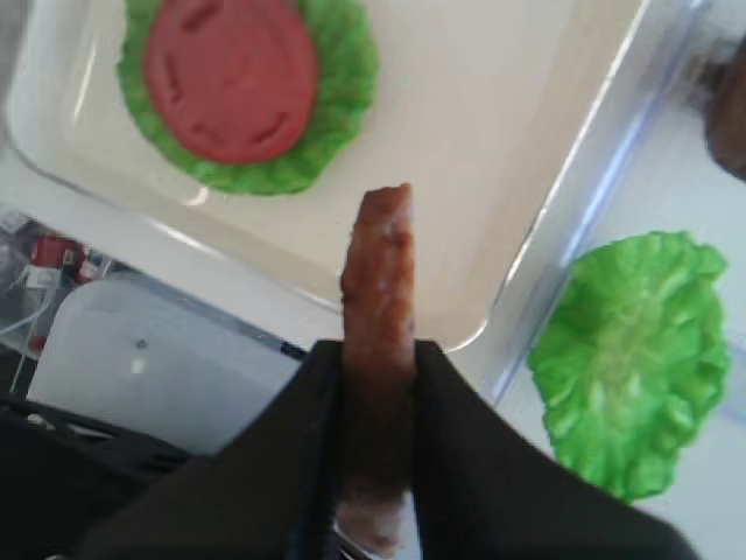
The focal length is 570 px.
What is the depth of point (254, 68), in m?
0.255
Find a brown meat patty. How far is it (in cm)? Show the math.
Pixel: (379, 281)
Endpoints: (344, 369), (415, 370)
Apparent size = √((415 − 344)² + (370 − 369)²) = 71 px
Physical size ≈ 1.3 cm
Depth = focal length × physical size / apparent size = 570 × 1.3 / 71 = 10.4 cm
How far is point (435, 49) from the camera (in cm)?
27.0
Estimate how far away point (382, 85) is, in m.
0.276
